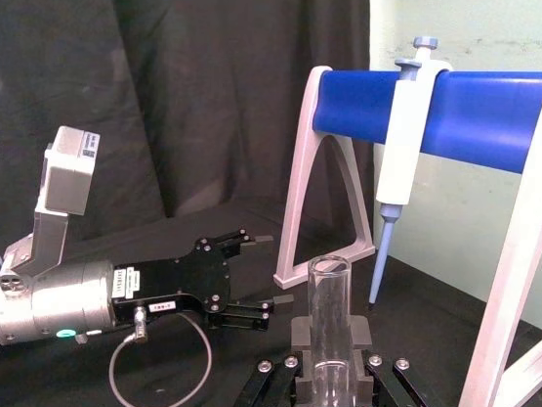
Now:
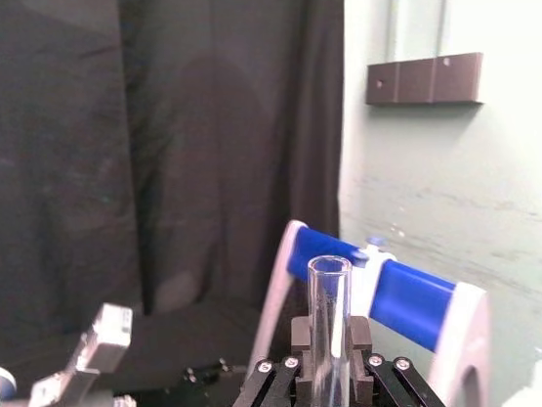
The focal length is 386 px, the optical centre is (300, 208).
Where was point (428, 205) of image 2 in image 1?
[481, 61]
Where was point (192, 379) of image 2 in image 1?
[207, 248]
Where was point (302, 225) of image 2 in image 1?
[326, 69]
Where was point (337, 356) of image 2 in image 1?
moved
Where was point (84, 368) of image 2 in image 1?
[45, 208]
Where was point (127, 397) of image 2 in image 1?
[130, 268]
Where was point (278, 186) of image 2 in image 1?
[299, 64]
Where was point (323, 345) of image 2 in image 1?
moved
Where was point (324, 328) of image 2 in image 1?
moved
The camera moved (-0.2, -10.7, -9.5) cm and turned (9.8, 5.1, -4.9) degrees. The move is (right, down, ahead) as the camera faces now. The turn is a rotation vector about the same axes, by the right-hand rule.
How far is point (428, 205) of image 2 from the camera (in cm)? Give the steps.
Same point in image 1: (481, 61)
Lens distortion: small
Without the rotation = (481, 61) rotated by (-9.8, -5.1, 4.9) degrees = (442, 149)
Shift in y = 149 - 205 = -56 px
Pixels from centre = 149 - 208 = -59 px
Depth = (focal length · move down - pixels from centre · move ahead) / shift = (386 · (-10.7) - (-59) · (-9.5)) / (-56) = (-4130.2 - 560.5) / (-56) = -4690.7 / (-56) = 83.8 cm
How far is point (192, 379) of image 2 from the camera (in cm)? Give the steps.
Same point in image 1: (207, 248)
Lens distortion: small
Without the rotation = (207, 248) rotated by (-9.8, -5.1, 4.9) degrees = (160, 308)
Shift in y = 308 - 379 = -71 px
Pixels from centre = 308 - 208 = 100 px
Depth = (focal length · move down - pixels from centre · move ahead) / shift = (386 · (-10.7) - 100 · (-9.5)) / (-71) = (-4130.2 - (-950)) / (-71) = -3180.2 / (-71) = 44.8 cm
